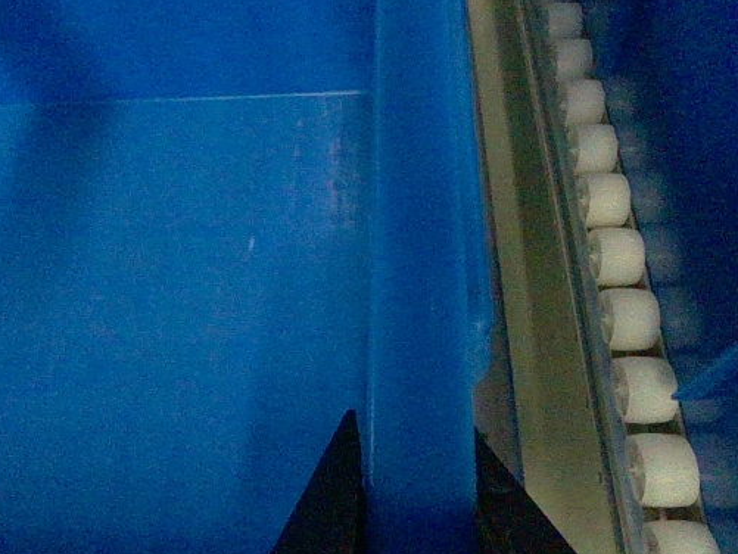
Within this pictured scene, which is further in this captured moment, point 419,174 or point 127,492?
point 127,492

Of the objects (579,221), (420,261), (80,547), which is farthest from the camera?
(579,221)

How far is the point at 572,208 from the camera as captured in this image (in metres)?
0.331

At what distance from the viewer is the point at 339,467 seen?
84 millimetres

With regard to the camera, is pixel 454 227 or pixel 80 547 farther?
pixel 80 547

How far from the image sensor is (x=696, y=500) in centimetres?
25.0

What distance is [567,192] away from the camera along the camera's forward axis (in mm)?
337

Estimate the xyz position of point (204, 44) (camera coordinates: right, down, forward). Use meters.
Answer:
(-0.082, -0.115, 0.291)

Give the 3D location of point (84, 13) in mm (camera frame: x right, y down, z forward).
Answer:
(-132, -123, 271)

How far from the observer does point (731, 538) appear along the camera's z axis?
0.232 metres

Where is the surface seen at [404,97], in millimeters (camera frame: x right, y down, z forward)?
(7, -34, 112)

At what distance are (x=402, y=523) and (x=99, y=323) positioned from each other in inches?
9.33

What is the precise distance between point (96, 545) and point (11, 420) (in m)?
0.072

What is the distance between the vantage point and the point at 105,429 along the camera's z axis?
9.79 inches

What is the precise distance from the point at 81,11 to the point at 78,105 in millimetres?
69

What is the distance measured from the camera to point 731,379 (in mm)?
231

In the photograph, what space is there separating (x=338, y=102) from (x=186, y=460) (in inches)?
7.73

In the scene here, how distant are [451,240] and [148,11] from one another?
24.0 cm

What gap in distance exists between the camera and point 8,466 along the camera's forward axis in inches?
9.58

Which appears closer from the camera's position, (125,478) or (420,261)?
(420,261)

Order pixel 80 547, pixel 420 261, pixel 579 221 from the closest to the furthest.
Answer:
1. pixel 420 261
2. pixel 80 547
3. pixel 579 221

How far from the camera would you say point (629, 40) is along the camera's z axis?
0.338 m

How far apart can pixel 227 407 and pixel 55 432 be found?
7.7 centimetres
